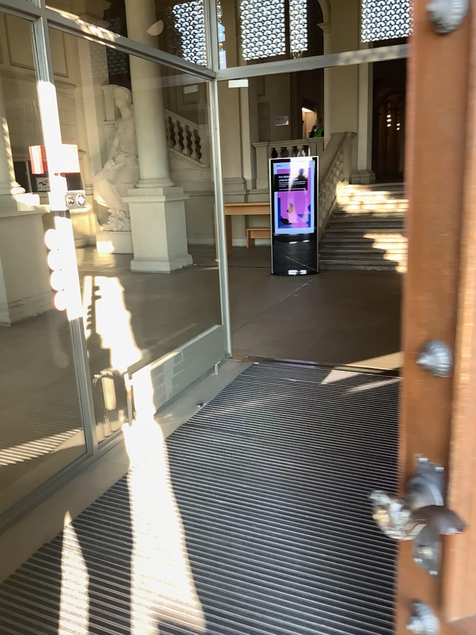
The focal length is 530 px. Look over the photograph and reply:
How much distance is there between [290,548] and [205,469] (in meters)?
0.77

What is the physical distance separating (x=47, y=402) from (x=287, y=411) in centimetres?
175

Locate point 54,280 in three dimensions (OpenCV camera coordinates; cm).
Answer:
(-96, -16, 279)

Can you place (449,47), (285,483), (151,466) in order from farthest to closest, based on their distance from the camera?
1. (151,466)
2. (285,483)
3. (449,47)

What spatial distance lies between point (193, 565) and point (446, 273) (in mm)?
1813

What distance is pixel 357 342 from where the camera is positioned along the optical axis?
4.83 metres

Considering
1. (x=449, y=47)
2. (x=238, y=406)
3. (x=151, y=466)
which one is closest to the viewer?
(x=449, y=47)

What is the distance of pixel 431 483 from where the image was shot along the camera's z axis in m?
0.89

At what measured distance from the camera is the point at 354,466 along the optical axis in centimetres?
283

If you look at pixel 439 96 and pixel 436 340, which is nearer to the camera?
pixel 439 96

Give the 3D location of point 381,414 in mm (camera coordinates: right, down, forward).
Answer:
(948, 678, 3455)

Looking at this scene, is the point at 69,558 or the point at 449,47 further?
the point at 69,558

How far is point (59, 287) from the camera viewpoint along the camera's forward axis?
2.79m

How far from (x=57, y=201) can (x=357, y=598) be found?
224cm

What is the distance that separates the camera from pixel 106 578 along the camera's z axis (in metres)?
2.10

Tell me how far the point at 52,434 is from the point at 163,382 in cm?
78

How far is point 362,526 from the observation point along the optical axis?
7.69 feet

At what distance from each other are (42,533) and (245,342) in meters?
2.85

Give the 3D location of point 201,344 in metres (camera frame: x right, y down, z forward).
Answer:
(-0.28, 0.26, 4.03)

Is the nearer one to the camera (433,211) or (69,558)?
(433,211)

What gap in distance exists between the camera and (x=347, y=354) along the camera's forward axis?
14.9ft

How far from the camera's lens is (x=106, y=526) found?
2.40 meters

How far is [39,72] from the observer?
2.52 metres
